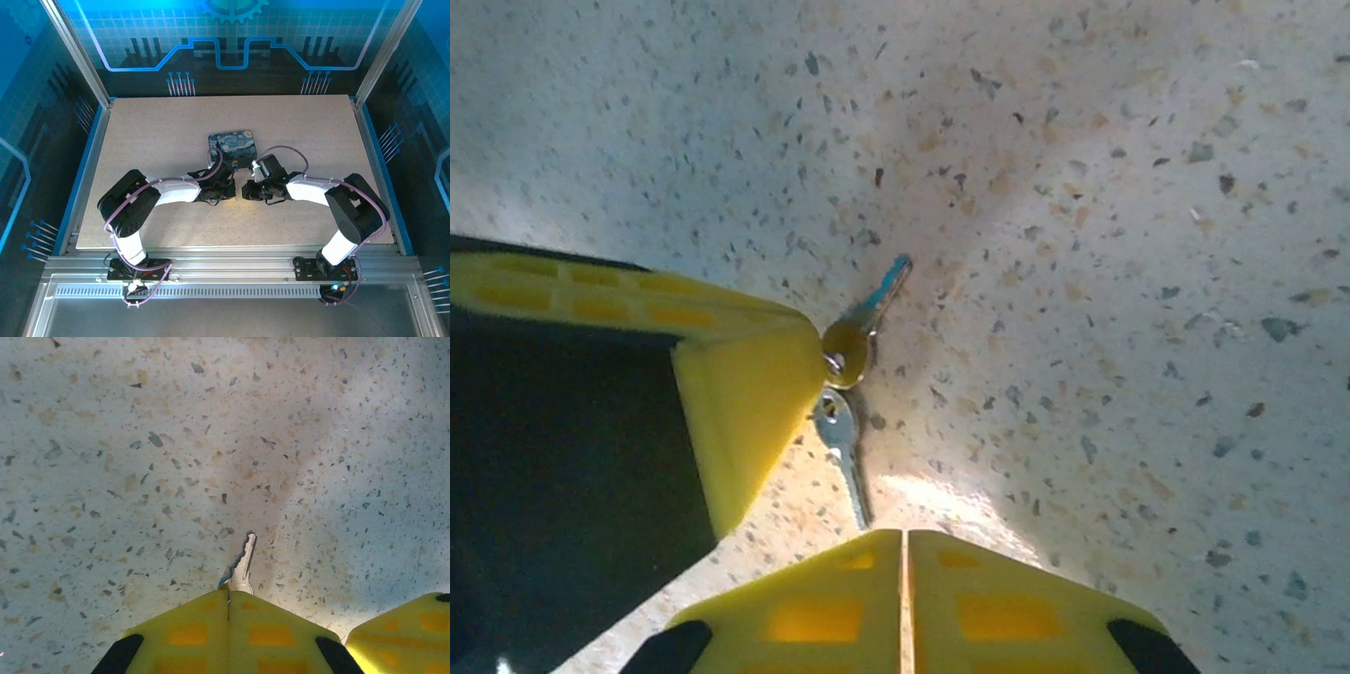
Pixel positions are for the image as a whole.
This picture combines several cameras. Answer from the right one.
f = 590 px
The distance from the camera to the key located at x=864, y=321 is 119 mm.
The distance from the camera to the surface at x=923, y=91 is 107 mm.
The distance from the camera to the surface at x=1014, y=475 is 104 mm.
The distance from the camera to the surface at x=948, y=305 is 108 mm.
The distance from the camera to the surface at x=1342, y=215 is 75 mm.
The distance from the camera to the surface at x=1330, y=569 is 79 mm.
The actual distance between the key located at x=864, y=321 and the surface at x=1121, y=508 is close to 58 mm.
